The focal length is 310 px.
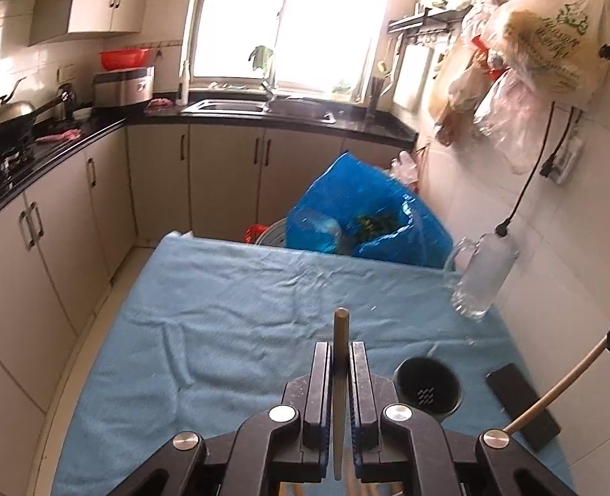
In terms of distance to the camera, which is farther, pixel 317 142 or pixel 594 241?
pixel 317 142

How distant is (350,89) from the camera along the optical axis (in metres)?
1.809

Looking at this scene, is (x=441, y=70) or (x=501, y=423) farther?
(x=441, y=70)

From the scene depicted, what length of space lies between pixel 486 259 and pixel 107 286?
1609 mm

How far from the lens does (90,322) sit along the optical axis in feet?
3.911

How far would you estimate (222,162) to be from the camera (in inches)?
57.28

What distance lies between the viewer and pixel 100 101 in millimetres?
1201

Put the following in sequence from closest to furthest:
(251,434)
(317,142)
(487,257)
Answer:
(251,434)
(487,257)
(317,142)

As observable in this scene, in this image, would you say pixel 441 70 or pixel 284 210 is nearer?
pixel 441 70

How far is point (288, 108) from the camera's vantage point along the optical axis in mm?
1477

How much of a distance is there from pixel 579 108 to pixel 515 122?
0.185m

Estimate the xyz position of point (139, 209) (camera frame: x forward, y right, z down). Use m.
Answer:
(1.586, -0.934, -0.226)

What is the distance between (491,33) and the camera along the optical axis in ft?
1.469

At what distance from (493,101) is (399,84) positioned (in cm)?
112.2

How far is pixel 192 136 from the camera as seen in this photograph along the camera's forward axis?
1.372 m

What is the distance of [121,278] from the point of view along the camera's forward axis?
150.3 centimetres

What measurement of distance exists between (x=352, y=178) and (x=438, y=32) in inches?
38.65

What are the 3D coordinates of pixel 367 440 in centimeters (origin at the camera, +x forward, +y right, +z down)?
(6.6, 1.5, 4.8)

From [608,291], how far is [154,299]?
2.630 ft

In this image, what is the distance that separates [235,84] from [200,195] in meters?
0.835

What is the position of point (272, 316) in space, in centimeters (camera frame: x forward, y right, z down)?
(48.2, -5.2, 10.7)

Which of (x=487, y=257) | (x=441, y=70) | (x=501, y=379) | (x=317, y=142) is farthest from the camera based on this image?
(x=317, y=142)

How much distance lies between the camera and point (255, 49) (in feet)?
4.737
